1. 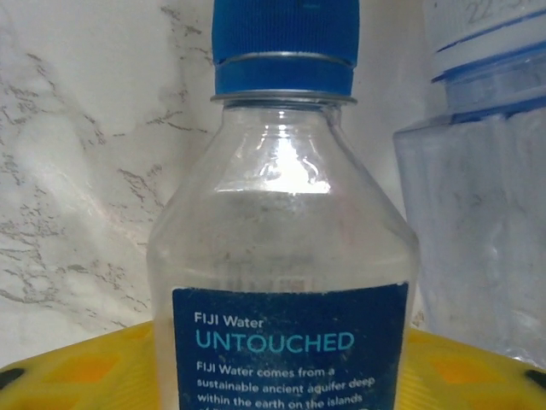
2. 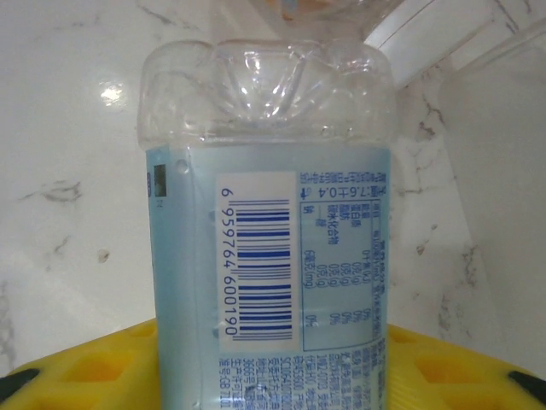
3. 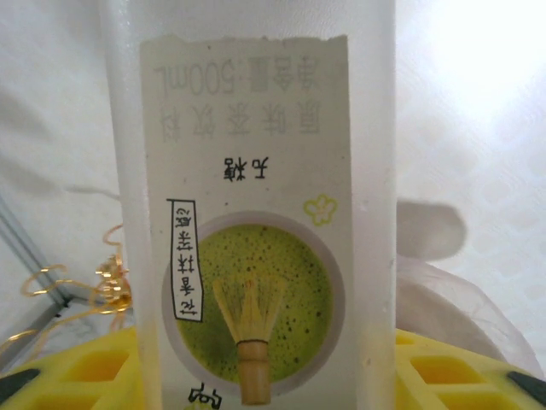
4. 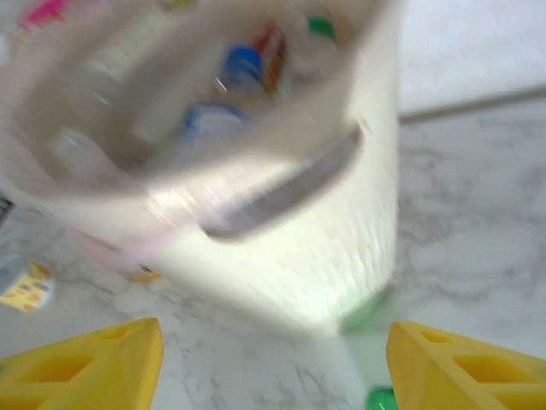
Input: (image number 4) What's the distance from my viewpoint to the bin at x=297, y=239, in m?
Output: 0.179 m
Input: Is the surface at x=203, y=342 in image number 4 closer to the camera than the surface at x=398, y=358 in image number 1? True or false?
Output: False
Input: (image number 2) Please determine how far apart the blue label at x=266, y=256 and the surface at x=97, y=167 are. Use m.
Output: 0.089 m
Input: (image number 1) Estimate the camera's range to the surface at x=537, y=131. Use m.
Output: 0.105 m
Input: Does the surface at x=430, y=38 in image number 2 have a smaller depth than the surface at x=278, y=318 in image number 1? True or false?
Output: False
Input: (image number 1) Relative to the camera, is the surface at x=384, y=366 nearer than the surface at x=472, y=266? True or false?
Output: True
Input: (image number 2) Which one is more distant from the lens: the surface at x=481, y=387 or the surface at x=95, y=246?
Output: The surface at x=95, y=246
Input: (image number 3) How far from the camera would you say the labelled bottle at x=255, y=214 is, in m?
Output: 0.055 m
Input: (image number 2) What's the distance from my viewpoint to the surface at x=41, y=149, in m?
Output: 0.118 m
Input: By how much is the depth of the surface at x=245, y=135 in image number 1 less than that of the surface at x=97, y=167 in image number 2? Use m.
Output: 0.049 m
